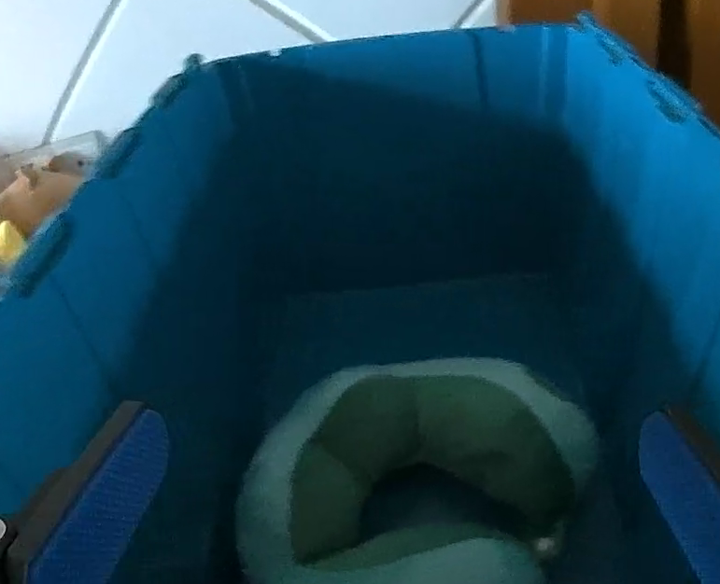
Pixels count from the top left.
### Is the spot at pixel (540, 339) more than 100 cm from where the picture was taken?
nope

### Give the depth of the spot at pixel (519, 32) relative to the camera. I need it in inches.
19.7 in from the camera.

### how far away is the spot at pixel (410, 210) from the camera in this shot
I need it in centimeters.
62.0 cm from the camera.

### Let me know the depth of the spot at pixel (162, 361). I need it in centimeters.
It's roughly 38.9 cm from the lens.

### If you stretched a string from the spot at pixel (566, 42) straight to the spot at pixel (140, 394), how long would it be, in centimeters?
Looks like 48.3 cm.

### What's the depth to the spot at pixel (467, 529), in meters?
Roughly 0.356 m from the viewpoint.

